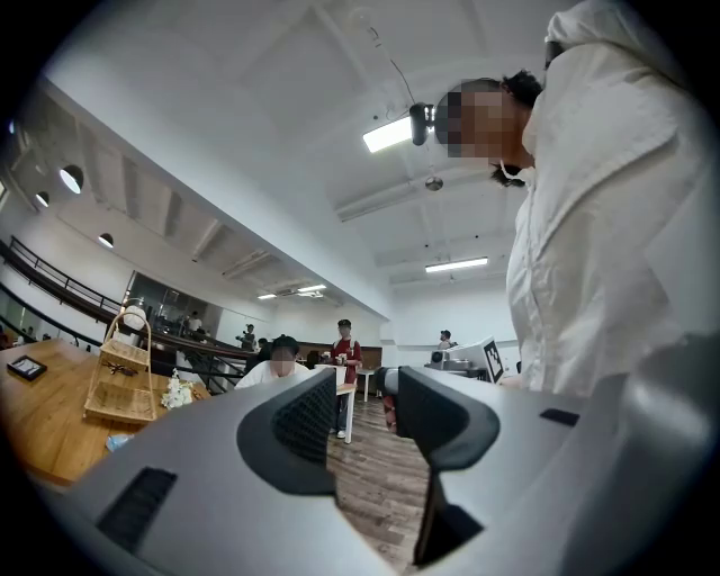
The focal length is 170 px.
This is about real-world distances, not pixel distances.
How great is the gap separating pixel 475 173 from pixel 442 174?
0.489m

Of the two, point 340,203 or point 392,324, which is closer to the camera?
point 340,203

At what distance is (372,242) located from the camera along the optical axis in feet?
11.420

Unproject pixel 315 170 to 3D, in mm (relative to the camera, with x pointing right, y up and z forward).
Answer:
(-706, 1753, 2214)

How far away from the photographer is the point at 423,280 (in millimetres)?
4206

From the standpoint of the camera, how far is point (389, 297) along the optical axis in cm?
442.8

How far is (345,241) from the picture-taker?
9.866ft

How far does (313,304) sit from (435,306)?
152.34 inches

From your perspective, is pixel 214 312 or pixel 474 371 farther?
pixel 214 312

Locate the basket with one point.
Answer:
[122, 383]

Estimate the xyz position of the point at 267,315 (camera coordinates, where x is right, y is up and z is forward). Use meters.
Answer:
(-3.348, -1.008, 5.469)

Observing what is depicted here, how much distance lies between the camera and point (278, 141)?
173.7cm

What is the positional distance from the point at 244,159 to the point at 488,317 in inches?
204.42

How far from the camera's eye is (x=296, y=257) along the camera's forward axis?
201.6 centimetres

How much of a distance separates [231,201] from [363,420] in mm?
3653

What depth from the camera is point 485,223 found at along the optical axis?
259.1 centimetres

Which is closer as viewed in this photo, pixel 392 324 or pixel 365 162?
pixel 365 162

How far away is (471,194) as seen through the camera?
85.33 inches
